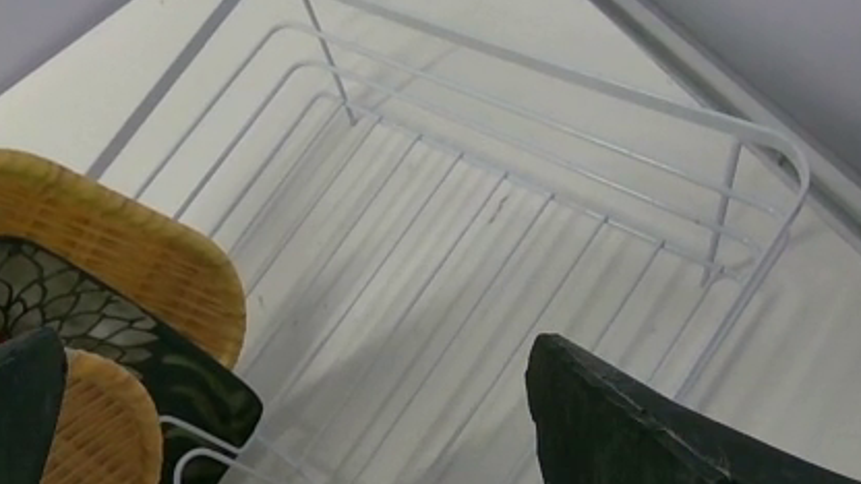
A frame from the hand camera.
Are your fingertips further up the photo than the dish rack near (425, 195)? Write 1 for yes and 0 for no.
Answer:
0
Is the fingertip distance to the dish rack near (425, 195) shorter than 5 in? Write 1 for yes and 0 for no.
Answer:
0
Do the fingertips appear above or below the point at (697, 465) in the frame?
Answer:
above
